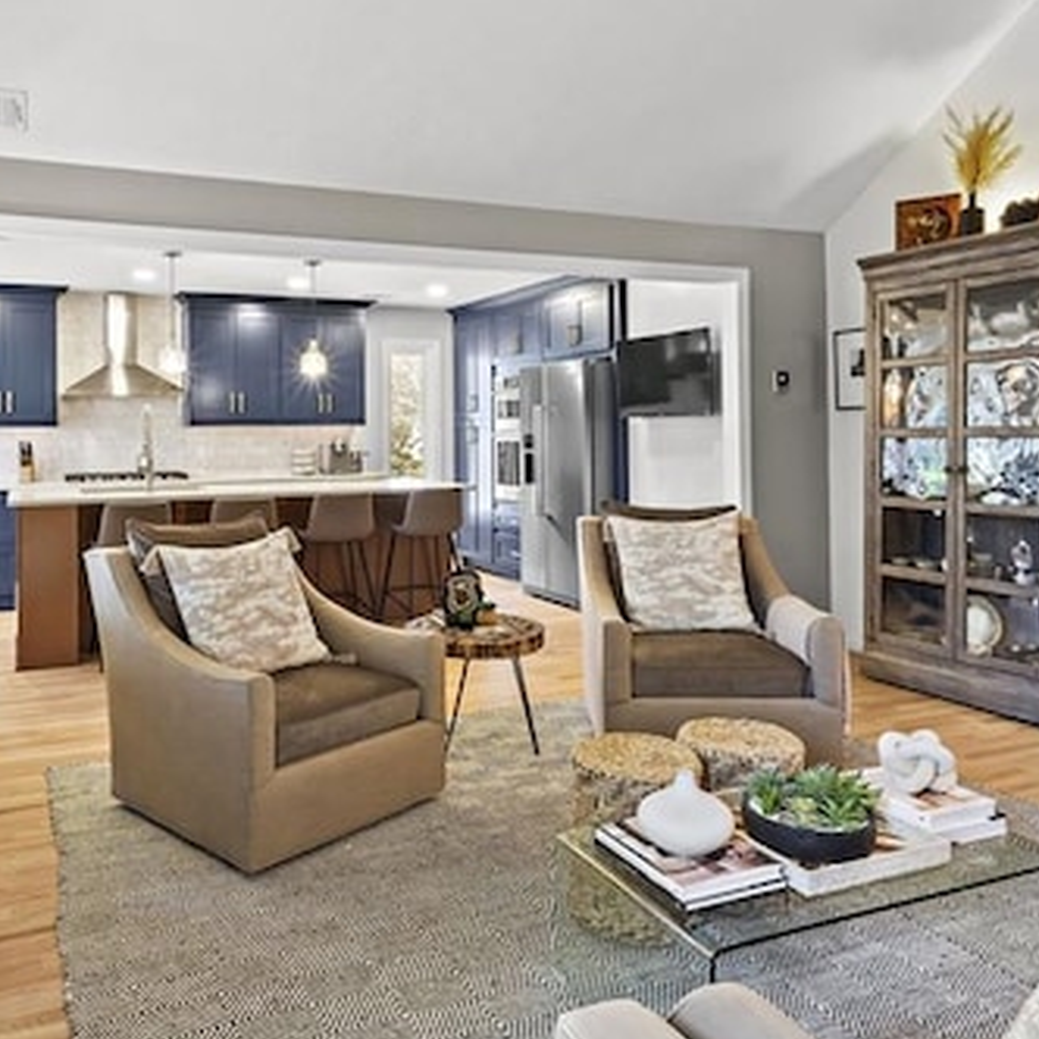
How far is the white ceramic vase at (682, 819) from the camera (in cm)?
196.7
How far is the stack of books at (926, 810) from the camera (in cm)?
213.1
